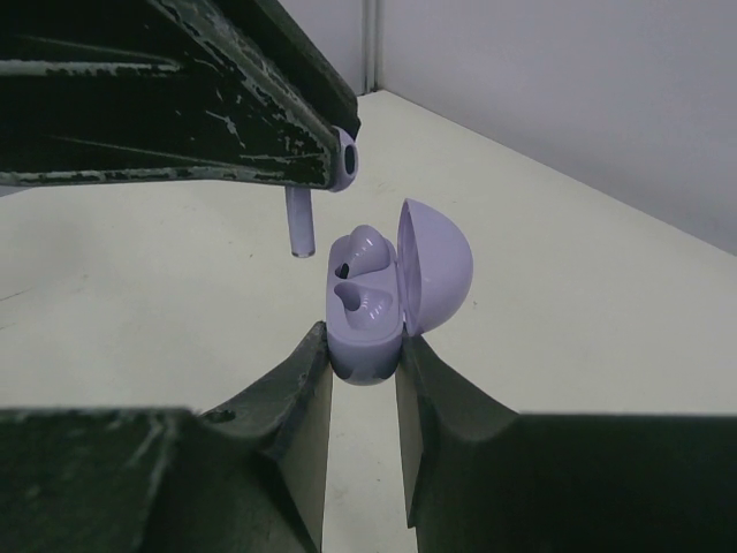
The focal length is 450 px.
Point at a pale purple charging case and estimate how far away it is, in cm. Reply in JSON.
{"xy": [423, 287], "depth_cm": 10.6}
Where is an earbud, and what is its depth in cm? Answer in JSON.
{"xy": [366, 254], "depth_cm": 13.1}
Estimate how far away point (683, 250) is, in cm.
49.6
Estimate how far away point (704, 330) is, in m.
0.410
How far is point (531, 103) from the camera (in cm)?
63.8
